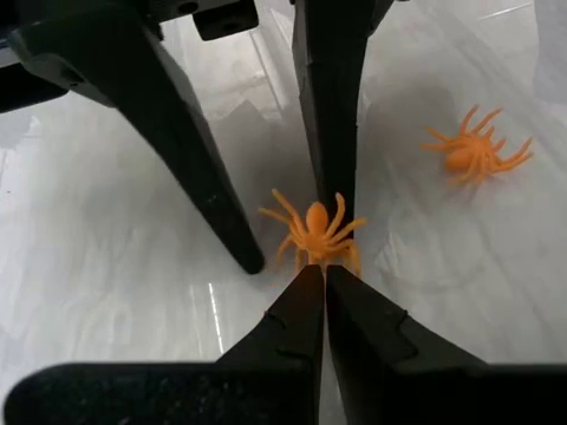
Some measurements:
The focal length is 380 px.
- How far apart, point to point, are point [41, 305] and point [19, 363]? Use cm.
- 1.7 centimetres
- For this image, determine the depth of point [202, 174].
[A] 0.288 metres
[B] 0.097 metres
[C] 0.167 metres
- B
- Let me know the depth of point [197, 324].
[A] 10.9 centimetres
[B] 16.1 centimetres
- A
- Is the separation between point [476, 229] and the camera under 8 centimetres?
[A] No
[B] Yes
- A
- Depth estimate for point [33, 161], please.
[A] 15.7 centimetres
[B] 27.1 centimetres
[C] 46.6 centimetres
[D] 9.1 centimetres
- A
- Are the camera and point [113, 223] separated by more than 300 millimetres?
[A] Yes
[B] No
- B
